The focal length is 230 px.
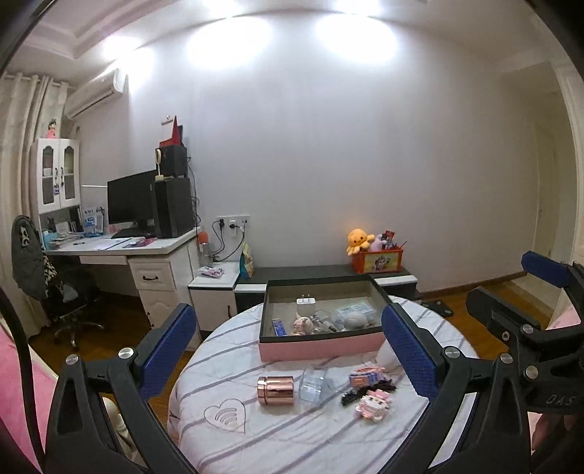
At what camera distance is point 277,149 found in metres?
1.432

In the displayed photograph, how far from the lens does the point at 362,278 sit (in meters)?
0.574

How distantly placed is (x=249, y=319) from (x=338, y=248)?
47.44 inches

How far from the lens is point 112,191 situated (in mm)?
1346

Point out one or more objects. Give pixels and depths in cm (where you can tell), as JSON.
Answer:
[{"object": "black hair clip", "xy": [352, 396], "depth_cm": 26.5}, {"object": "pink tray", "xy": [321, 348], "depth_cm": 35.9}, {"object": "clear cup", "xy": [313, 384]}, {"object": "white charger", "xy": [306, 305], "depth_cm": 46.2}, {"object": "blue box", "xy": [278, 326], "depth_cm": 44.0}, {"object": "copper tin", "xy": [275, 390], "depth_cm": 25.9}]

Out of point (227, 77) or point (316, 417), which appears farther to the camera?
point (227, 77)

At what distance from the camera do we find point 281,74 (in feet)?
4.253

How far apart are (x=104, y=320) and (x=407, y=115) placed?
3043mm

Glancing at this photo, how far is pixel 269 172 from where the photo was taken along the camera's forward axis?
147.1 cm

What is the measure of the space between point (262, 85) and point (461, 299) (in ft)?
8.003

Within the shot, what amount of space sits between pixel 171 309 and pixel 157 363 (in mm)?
1301

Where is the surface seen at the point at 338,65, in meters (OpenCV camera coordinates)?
(0.383, -1.298, 1.271)

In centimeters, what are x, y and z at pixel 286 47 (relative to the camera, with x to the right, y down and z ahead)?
(-0.2, -146.1, 123.5)

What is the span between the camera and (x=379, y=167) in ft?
4.762

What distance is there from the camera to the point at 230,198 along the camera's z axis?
59.62 inches

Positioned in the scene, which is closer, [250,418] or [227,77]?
[250,418]

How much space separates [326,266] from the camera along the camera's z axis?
1591mm
